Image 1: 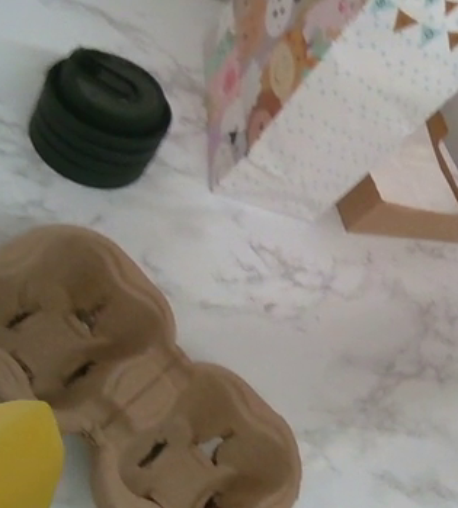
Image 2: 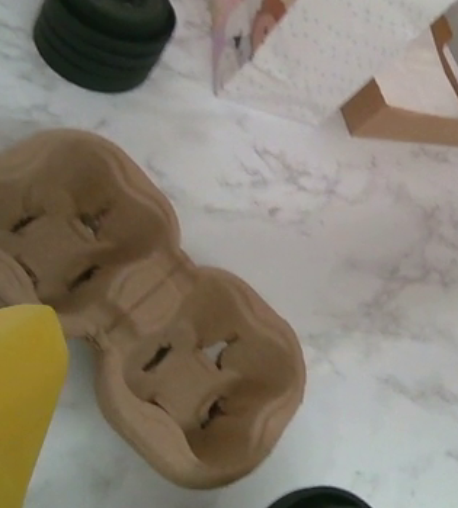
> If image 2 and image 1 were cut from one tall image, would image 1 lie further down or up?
up
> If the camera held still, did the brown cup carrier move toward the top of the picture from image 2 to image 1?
no
